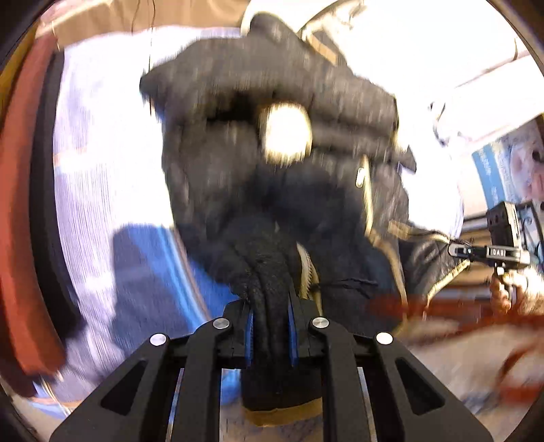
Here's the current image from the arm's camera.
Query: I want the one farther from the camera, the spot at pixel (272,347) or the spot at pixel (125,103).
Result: spot at pixel (125,103)
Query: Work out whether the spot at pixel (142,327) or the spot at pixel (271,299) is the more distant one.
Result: spot at pixel (142,327)
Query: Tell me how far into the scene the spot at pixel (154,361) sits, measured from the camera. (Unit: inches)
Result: 1.9
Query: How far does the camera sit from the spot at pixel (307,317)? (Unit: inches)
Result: 3.0
